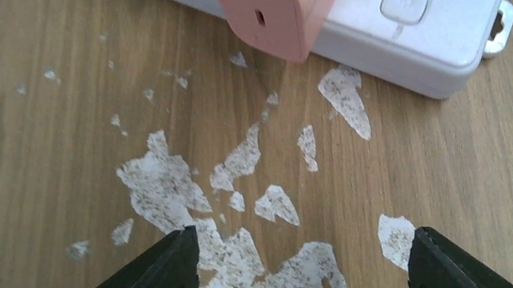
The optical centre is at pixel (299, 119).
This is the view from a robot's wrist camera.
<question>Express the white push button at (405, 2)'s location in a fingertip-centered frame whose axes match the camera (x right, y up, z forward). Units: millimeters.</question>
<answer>(36, 76, 34)</answer>
